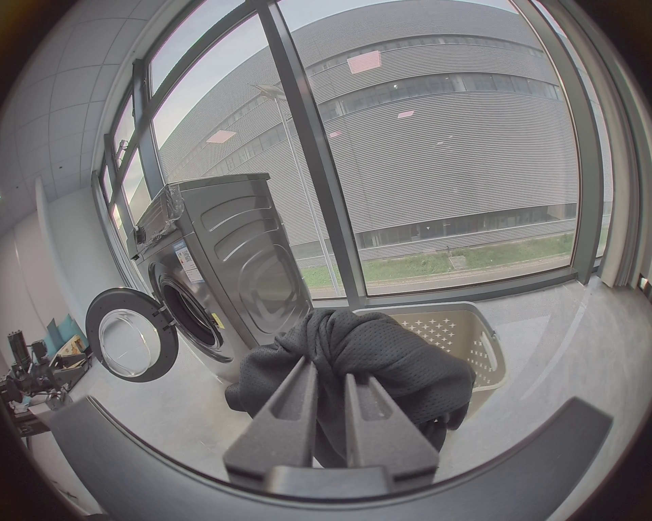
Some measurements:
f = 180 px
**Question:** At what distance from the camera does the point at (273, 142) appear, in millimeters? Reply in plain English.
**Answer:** Measured from the camera, the point at (273, 142) is 778 millimeters away.

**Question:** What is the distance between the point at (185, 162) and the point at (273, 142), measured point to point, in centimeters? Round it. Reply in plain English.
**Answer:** The vector from the point at (185, 162) to the point at (273, 142) has a length of 82 centimeters.

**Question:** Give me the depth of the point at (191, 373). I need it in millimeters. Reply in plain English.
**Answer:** Relative to the camera, the point at (191, 373) sits at a depth of 810 millimeters.

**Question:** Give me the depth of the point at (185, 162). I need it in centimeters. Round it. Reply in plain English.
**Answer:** The depth of the point at (185, 162) is 99 centimeters.

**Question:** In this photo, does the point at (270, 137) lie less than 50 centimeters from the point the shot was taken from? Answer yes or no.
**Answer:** No

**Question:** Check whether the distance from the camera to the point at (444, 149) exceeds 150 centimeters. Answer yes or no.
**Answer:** No

